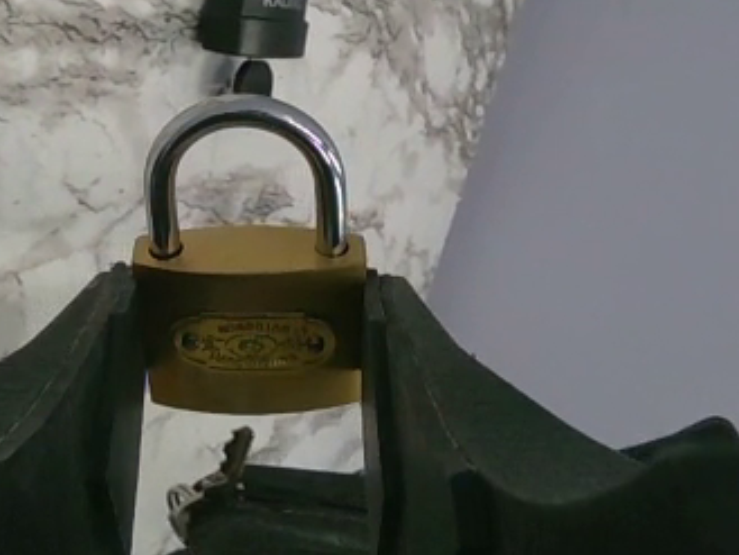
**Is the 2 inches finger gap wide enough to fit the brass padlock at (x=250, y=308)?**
yes

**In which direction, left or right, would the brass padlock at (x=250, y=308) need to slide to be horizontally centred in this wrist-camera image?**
right

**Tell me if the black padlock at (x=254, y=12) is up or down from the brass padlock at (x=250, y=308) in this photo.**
up

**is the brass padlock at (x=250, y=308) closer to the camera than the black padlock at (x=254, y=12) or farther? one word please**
closer

